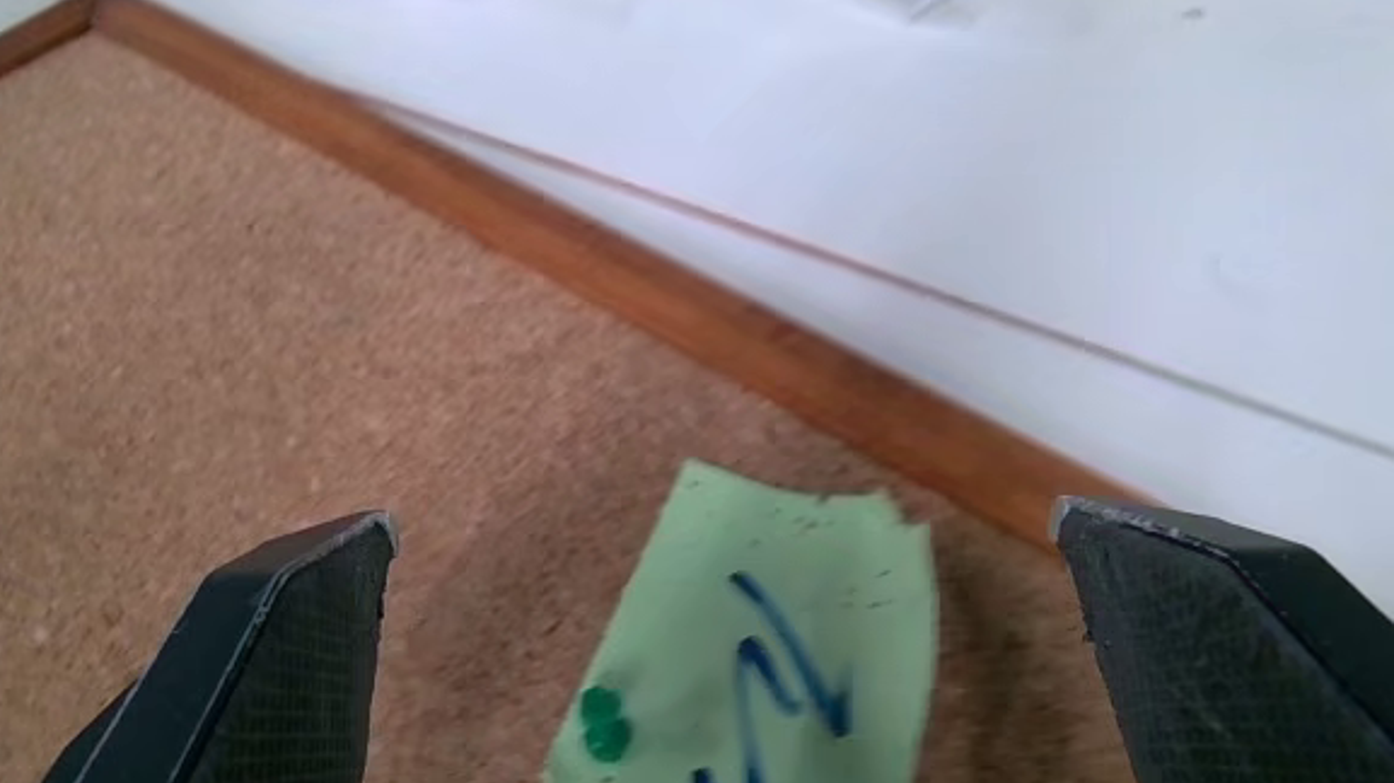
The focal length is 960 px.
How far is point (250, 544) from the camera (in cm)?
17.2
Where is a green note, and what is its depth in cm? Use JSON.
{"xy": [757, 740], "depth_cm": 14.3}
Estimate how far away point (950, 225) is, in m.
0.211
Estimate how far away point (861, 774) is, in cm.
13.9
